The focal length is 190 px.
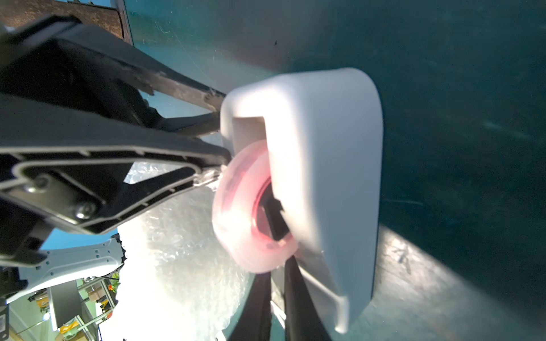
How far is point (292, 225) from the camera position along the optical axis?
72 mm

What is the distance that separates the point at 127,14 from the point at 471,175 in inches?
21.75

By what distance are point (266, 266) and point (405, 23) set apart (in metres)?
0.102

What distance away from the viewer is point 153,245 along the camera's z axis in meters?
0.126

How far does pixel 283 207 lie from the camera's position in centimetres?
7.2

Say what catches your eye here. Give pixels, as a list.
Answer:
- pink tape roll [236, 207]

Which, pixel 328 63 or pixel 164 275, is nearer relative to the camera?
pixel 328 63

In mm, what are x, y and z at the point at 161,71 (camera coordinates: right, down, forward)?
(-53, -42, 92)

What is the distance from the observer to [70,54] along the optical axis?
0.087 metres

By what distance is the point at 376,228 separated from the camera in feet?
0.296

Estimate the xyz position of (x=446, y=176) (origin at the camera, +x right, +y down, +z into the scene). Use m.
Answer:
(0.065, 0.004, 0.072)

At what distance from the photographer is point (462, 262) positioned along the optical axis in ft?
0.241

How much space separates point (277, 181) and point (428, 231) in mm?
67

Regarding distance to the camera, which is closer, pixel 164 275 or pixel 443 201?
pixel 443 201

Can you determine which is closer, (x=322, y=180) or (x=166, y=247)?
(x=322, y=180)

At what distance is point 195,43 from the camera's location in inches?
7.64

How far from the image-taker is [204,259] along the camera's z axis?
141 mm

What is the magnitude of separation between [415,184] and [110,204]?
0.447ft
